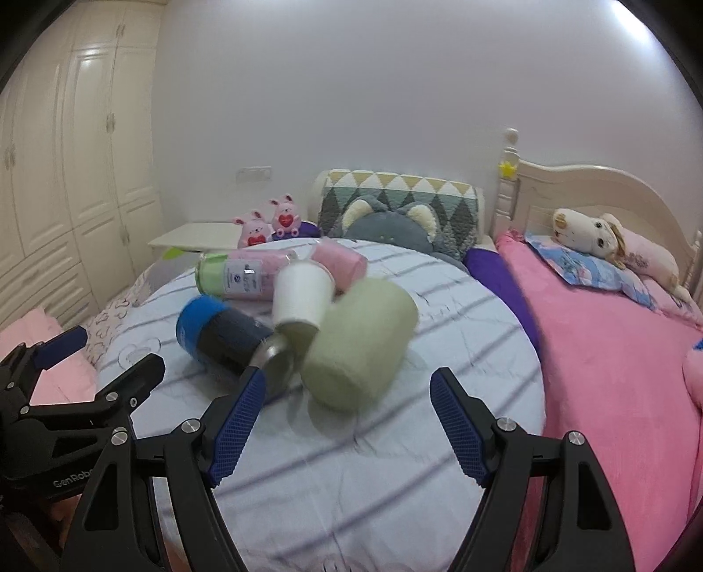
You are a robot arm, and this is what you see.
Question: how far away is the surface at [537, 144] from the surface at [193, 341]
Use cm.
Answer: 138.0 centimeters

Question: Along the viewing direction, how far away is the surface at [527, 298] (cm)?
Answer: 66.9 centimeters

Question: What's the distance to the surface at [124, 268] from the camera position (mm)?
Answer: 1421 millimeters

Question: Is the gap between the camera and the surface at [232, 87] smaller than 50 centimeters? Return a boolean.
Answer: false

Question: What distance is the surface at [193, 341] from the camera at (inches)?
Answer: 8.3 inches

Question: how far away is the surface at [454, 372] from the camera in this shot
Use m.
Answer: 0.241 meters

